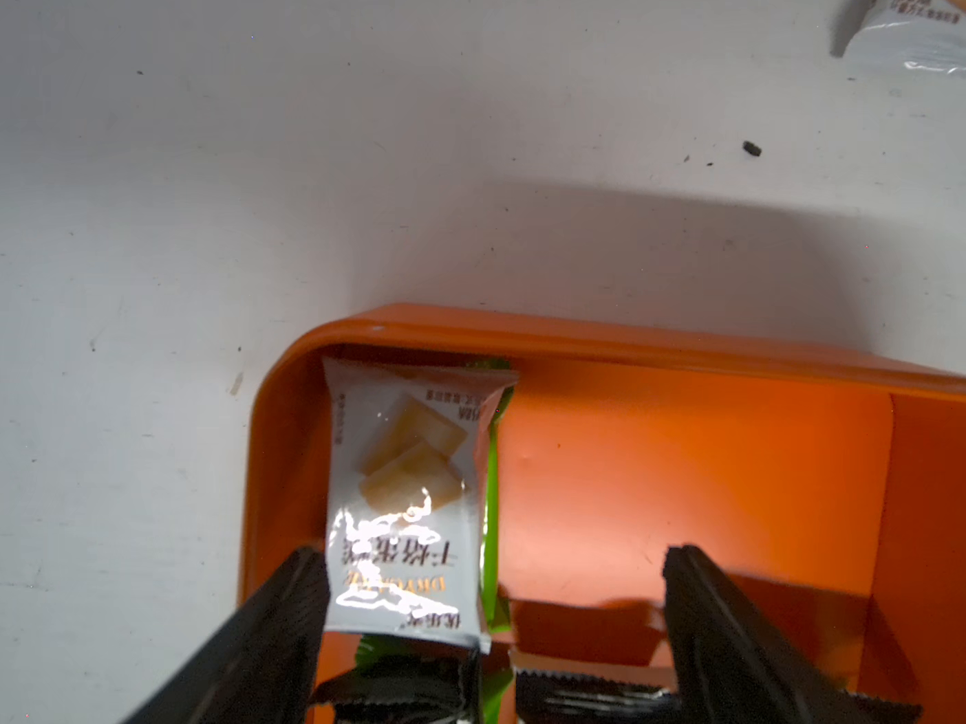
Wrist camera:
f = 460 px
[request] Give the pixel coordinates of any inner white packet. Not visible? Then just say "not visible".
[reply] (402, 492)
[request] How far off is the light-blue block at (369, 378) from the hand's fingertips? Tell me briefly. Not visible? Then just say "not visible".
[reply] not visible
